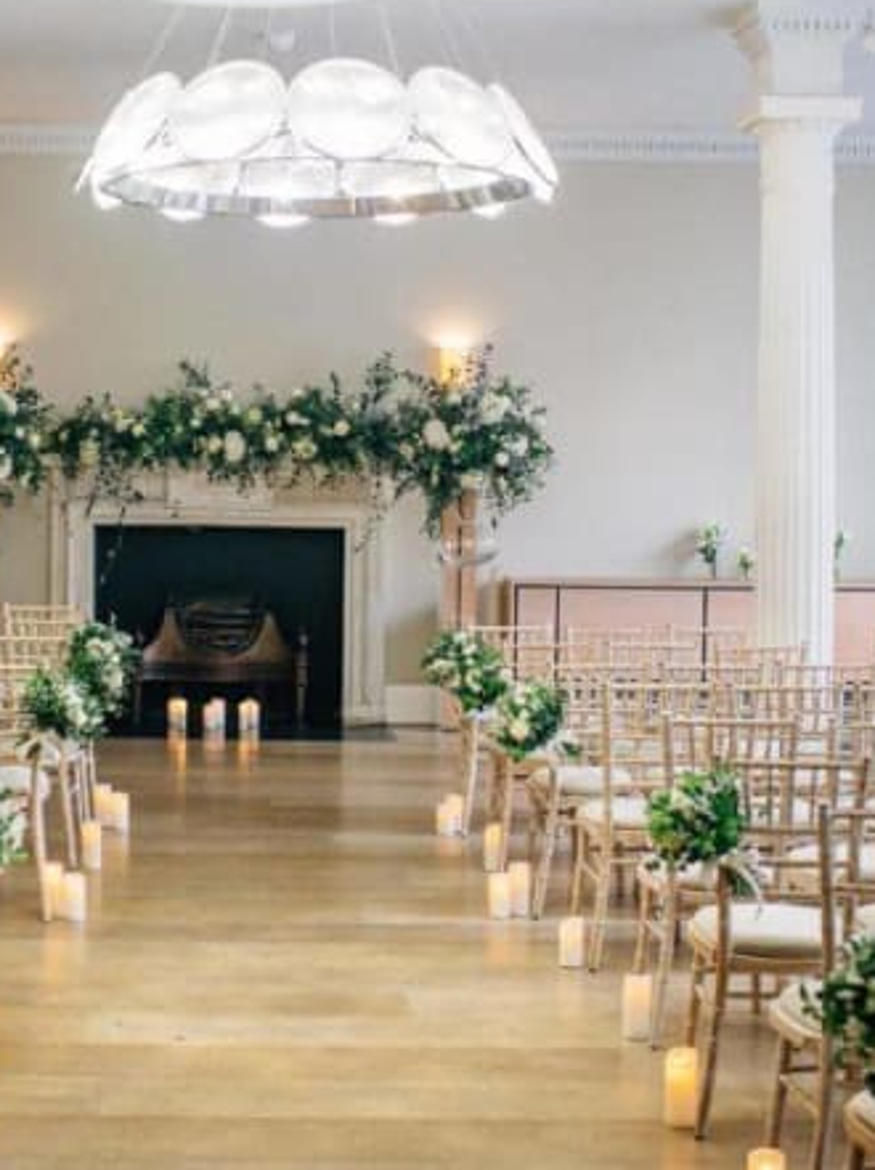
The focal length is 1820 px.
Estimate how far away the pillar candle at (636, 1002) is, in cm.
591.8
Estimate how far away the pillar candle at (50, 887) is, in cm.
742.2
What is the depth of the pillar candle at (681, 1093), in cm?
511.3
